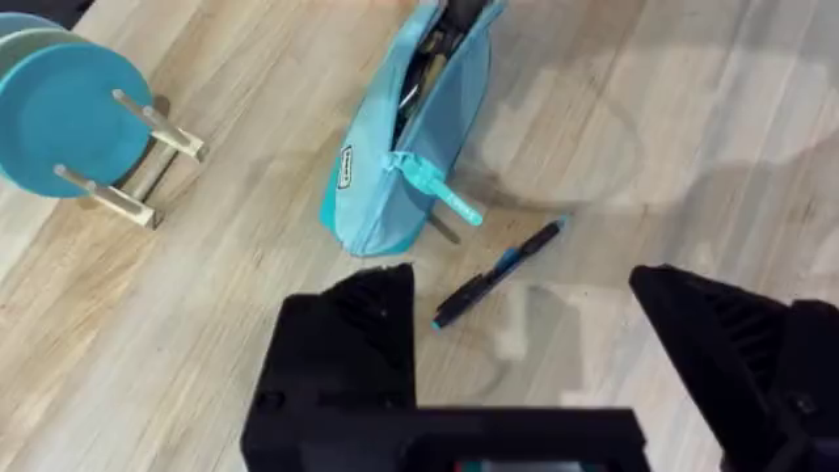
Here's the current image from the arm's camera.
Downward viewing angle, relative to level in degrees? 77
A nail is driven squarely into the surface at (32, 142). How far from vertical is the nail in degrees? 81
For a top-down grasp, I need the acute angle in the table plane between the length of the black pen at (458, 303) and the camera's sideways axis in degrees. 39
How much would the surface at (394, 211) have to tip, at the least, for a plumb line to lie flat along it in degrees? 18
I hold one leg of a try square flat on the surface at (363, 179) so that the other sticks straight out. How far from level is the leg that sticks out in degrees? 27
